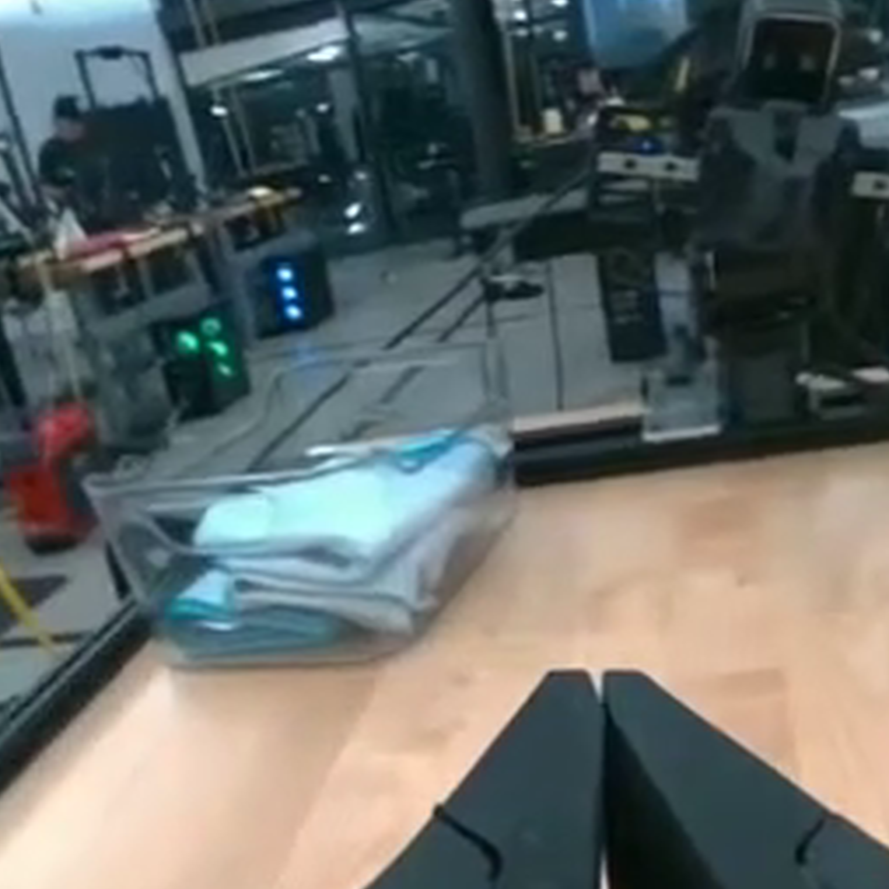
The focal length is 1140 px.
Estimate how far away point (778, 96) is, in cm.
56.6
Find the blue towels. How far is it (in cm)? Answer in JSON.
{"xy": [320, 558], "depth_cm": 57.1}
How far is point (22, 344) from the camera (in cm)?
410.7
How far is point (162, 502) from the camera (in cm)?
60.5
